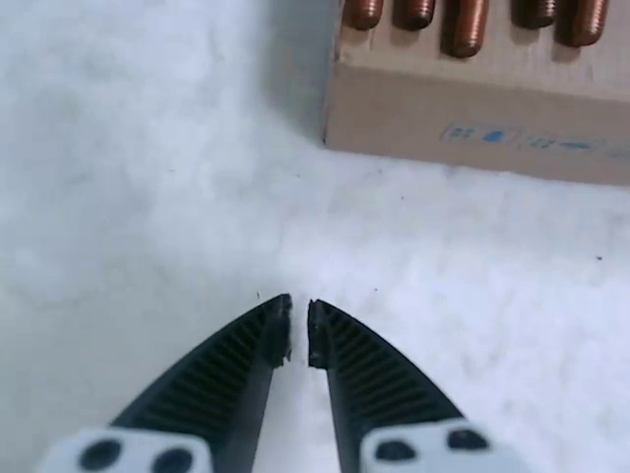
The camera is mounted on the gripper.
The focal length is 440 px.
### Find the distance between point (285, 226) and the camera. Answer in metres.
0.174 metres

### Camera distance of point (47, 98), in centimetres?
17.4 centimetres

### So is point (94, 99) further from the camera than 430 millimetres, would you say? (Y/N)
N

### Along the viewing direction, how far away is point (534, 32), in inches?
5.6 inches

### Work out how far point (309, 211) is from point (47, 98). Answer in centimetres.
11.1 centimetres

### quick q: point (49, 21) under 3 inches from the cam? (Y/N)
N

